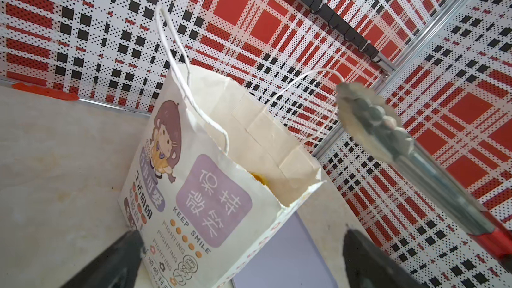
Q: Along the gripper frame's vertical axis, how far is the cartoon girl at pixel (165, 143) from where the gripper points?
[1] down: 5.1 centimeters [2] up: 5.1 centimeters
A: [1] down: 5.1 centimeters
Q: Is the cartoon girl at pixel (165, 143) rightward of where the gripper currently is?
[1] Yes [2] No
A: [2] No
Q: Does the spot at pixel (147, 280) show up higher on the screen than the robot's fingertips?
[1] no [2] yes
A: [1] no
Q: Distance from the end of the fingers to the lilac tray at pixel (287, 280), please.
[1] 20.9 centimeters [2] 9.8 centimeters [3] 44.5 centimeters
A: [3] 44.5 centimeters
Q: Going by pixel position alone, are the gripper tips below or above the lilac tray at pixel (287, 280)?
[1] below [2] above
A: [2] above
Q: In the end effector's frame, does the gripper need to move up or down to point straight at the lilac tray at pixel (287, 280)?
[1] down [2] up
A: [1] down
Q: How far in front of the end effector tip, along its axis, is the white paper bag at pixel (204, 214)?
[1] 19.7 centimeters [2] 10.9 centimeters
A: [2] 10.9 centimeters
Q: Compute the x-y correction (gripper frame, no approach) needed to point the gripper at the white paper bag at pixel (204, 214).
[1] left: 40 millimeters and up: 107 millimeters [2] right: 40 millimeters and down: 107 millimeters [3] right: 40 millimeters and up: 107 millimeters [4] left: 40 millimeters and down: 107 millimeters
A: [4] left: 40 millimeters and down: 107 millimeters
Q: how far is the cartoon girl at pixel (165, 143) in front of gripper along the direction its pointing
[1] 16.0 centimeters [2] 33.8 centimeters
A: [1] 16.0 centimeters
